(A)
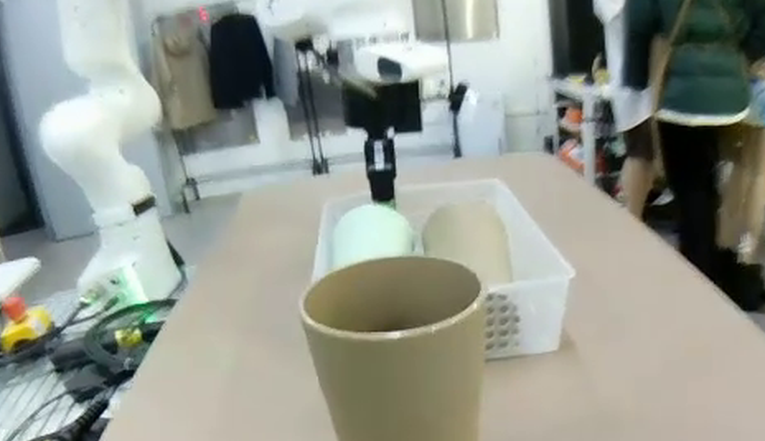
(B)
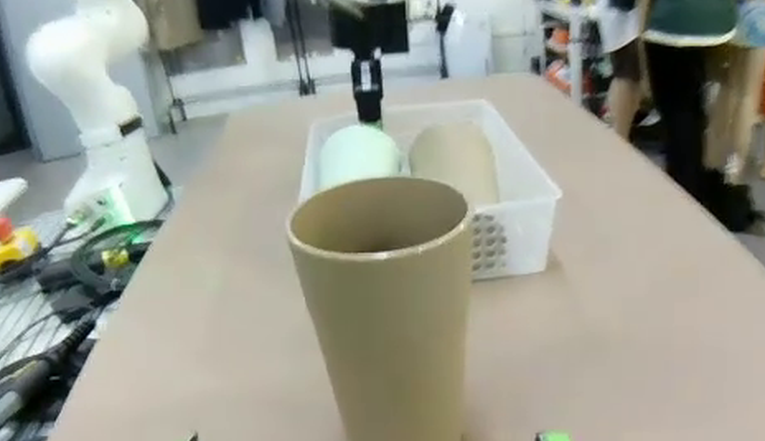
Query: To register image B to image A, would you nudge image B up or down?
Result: down
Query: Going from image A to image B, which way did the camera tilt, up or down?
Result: down
